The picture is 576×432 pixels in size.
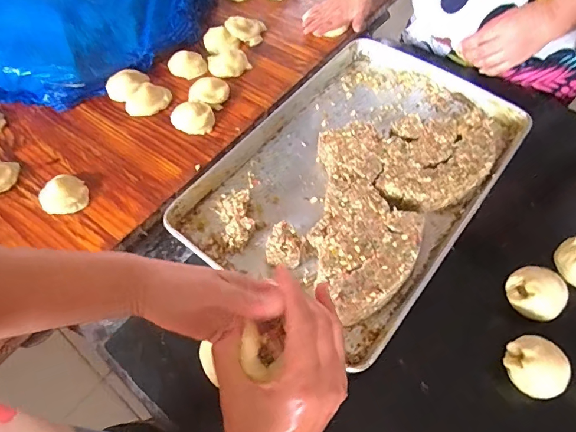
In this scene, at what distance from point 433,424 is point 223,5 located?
96.1 cm

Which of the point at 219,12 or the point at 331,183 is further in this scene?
the point at 219,12

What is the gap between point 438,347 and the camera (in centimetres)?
61.4

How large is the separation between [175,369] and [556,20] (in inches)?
32.77

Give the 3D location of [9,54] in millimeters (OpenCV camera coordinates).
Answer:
(-630, -366, 917)

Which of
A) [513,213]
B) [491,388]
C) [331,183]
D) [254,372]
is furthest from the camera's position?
[513,213]

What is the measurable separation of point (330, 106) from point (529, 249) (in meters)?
0.471

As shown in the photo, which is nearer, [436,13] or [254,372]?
[254,372]

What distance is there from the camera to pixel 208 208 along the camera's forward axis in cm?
72.3

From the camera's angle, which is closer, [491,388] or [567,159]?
[491,388]

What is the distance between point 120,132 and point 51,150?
13.1cm

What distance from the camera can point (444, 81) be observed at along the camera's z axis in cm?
85.4

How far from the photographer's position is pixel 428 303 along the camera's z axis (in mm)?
637

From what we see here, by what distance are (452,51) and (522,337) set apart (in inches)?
25.84

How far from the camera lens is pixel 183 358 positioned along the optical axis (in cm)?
63.1

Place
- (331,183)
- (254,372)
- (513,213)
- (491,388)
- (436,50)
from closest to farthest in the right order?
1. (254,372)
2. (491,388)
3. (331,183)
4. (513,213)
5. (436,50)

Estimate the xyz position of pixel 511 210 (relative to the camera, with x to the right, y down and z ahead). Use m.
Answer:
(0.436, -0.010, 0.793)

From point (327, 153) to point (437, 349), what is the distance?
1.220 ft

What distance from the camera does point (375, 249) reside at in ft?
2.037

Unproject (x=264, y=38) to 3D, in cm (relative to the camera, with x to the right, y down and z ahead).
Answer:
(-5.4, -41.0, 93.5)

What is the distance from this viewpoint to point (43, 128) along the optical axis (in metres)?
0.826

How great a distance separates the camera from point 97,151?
0.784 metres

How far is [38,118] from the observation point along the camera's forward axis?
0.832 metres
